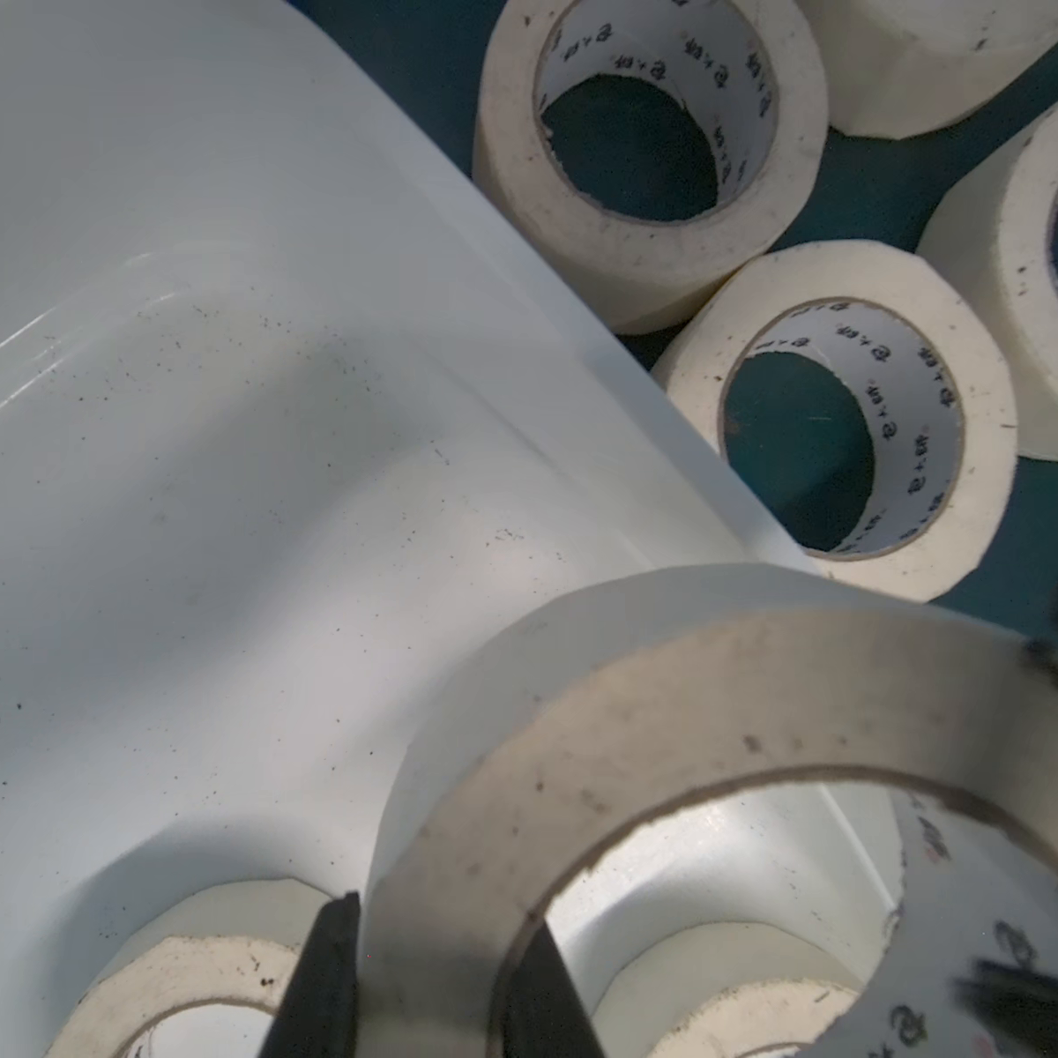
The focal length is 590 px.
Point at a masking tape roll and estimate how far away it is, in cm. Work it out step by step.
Position in the image: (853, 306)
Edge pixels: (744, 267), (987, 544)
Span in pixels = √((987 - 744)² + (544 - 267)²) = 368 px
Physical span ≈ 11.5 cm
Distance from the camera = focal length × physical span / span in pixels = 590 × 11.5 / 368 = 18.4 cm
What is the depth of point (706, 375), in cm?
18.7
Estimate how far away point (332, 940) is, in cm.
8.0
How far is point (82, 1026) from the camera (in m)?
0.174
